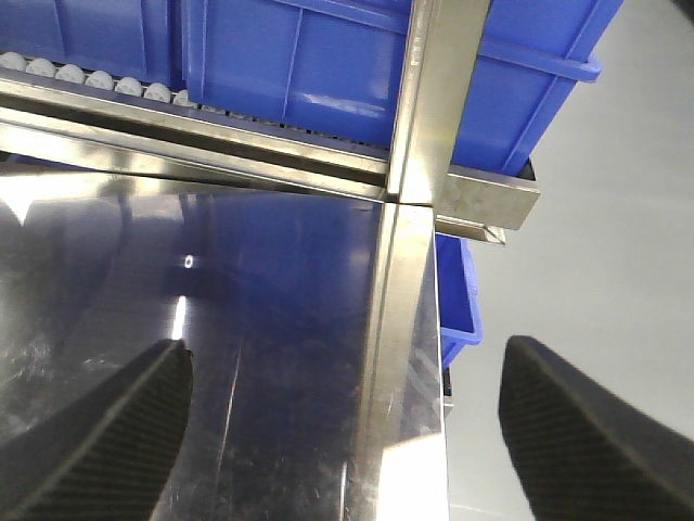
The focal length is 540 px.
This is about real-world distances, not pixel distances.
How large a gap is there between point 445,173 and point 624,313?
1.095 m

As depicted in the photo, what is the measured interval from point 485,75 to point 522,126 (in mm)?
87

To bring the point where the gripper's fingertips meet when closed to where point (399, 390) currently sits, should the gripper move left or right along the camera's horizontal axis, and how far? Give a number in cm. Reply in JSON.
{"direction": "right", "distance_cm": 4.4}

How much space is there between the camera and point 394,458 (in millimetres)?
406

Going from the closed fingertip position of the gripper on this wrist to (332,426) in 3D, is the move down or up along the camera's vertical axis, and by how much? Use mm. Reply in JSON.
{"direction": "down", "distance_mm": 112}

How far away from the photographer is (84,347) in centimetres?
45.4

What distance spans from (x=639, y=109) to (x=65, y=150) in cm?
213.3

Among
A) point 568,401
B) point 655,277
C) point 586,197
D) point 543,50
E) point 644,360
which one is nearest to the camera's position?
point 568,401

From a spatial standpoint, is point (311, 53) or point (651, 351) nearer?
point (311, 53)

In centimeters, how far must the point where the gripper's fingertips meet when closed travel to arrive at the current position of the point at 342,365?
34.7

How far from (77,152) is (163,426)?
60.2 cm

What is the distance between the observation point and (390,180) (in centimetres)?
61.9

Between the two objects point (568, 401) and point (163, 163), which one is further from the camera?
point (163, 163)

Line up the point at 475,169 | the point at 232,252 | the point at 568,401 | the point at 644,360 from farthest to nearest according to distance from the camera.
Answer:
the point at 644,360 → the point at 475,169 → the point at 232,252 → the point at 568,401

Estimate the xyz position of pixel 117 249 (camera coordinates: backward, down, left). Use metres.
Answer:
(-0.539, 0.006, 0.227)

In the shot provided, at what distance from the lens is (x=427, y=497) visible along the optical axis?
389mm

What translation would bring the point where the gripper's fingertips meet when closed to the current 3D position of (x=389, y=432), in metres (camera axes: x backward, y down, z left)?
(-0.300, 0.117, -0.034)

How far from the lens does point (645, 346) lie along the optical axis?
1390 millimetres

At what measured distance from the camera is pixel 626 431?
80 mm

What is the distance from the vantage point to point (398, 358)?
0.468 metres

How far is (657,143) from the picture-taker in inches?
77.58

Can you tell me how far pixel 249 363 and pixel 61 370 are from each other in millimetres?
149

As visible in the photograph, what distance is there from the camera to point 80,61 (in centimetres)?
69.7

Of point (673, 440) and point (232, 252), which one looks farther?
point (232, 252)

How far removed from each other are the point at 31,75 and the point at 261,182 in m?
0.291

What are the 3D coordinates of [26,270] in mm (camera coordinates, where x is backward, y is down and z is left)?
(-511, 26, 300)

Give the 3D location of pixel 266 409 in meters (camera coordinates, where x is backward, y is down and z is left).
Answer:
(-0.425, 0.131, 0.063)
